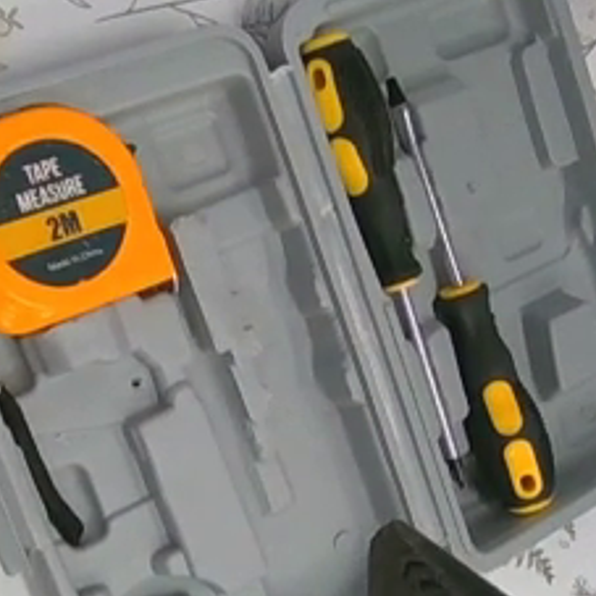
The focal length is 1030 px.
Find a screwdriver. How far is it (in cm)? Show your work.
Position in the image: (502, 424)
Edges: (388, 80), (533, 514)
Size in pixels = sqrt((533 - 388)^2 + (514 - 80)^2) = 458 px
True size ≈ 15.7 cm
Distance = focal length * true size / size in pixels = 1030 * 15.7 / 458 = 35.3 cm
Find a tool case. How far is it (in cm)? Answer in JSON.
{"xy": [232, 424], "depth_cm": 32.4}
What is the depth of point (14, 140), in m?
0.275
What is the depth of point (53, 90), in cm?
28.5
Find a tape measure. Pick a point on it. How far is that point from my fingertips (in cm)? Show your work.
Where the fingertips would meet: at (164, 538), depth ≈ 14.9 cm
Tape measure: at (53, 237), depth ≈ 28.1 cm
Ahead = object depth - fingertip depth = 28.1 - 14.9 = 13.2 cm
Right of the fingertips ≈ -3.4 cm
Down from the fingertips ≈ -6.6 cm
Distance = sqrt(ahead^2 + right^2 + down^2) = sqrt(13.2^2 + (-3.4)^2 + (-6.6)^2) = 15.1 cm
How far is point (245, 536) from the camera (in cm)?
31.9
